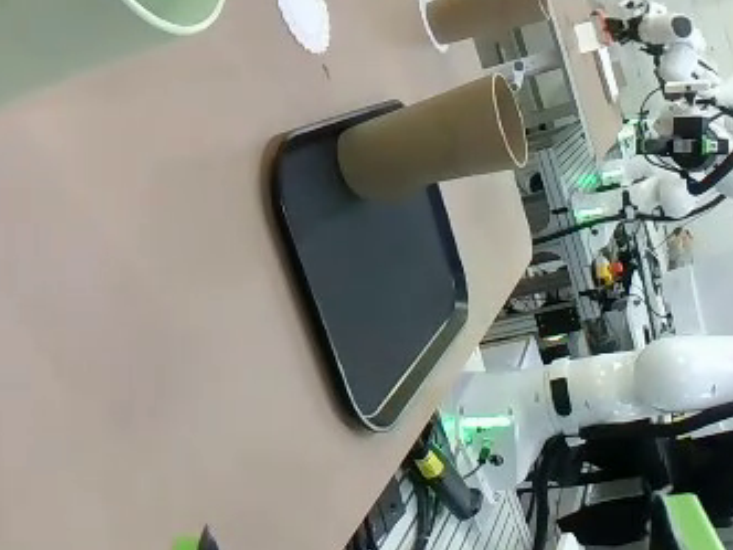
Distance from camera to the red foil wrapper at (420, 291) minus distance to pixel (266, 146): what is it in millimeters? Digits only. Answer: not in the image
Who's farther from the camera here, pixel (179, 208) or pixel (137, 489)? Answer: pixel (179, 208)
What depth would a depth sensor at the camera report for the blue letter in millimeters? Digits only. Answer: not in frame
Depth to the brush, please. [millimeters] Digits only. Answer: not in view
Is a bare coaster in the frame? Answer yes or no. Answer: yes
